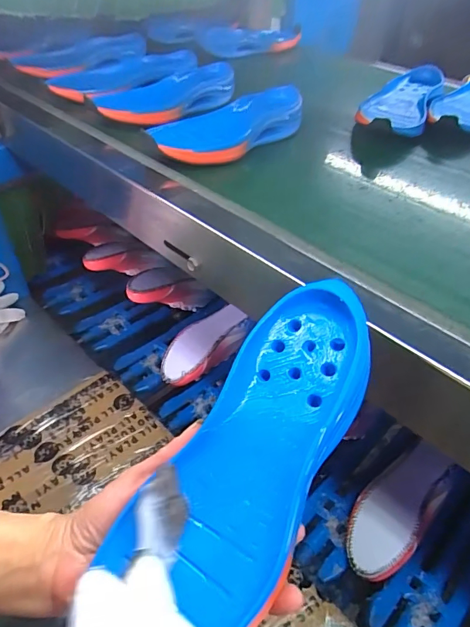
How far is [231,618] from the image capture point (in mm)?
234

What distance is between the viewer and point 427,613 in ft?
1.802

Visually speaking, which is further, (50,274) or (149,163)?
(50,274)

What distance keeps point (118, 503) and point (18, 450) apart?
0.464 m

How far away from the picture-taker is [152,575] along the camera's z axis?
20.7 cm

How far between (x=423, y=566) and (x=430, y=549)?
28 mm

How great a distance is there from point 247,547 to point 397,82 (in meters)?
0.728

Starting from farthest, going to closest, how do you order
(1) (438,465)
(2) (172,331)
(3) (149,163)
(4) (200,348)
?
(2) (172,331) → (4) (200,348) → (1) (438,465) → (3) (149,163)

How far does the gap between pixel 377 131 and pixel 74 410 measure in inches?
24.34

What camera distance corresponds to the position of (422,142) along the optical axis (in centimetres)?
61.0

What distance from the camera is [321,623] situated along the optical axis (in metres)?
0.509

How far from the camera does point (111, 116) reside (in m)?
0.590

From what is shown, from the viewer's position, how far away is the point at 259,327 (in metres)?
0.296

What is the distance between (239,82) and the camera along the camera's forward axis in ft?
3.120

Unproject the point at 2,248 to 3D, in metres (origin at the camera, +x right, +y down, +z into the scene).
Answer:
(-0.434, -0.121, 0.820)

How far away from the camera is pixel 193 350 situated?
0.804m

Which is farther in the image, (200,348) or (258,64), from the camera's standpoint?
(258,64)

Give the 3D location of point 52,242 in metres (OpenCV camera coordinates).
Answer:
(-0.406, -0.158, 0.977)

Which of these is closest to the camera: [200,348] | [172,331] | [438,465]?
[438,465]

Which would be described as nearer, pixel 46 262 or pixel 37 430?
pixel 37 430

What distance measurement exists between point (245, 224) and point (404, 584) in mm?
505

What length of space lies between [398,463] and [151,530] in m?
0.483

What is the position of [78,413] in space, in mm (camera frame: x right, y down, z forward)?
(-250, 160, 704)
